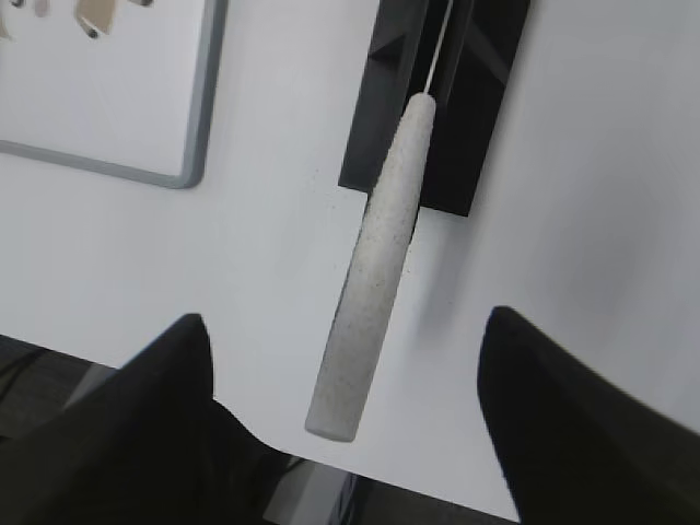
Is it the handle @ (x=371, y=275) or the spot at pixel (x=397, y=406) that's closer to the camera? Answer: the handle @ (x=371, y=275)
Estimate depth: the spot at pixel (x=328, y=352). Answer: approx. 18.6 centimetres
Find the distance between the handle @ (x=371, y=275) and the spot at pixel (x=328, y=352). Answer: approx. 3.2 centimetres
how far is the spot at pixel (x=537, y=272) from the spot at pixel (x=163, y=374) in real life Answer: approx. 25.9 centimetres
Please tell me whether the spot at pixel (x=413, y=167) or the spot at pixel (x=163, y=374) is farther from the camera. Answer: the spot at pixel (x=413, y=167)
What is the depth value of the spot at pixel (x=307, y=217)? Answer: approx. 32.5 centimetres
